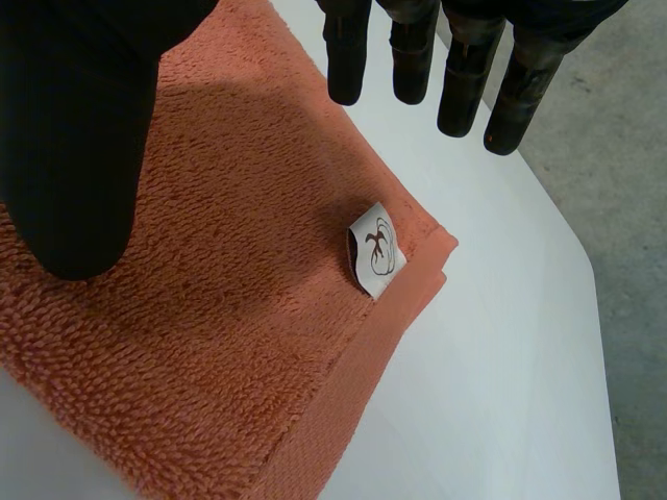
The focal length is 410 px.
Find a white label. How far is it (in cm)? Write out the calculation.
Position in the image: (375, 255)
Endpoints: (360, 216), (387, 285)
Apparent span = √((387 - 360)² + (285 - 216)²) = 74 px
Physical span ≈ 3.4 cm
Distance from the camera = focal length · physical span / apparent span = 410 · 3.4 / 74 = 18.8 cm
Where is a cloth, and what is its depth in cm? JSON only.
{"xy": [210, 311], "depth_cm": 11.9}
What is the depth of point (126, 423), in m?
0.092
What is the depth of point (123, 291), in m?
0.104
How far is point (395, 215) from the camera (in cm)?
22.1
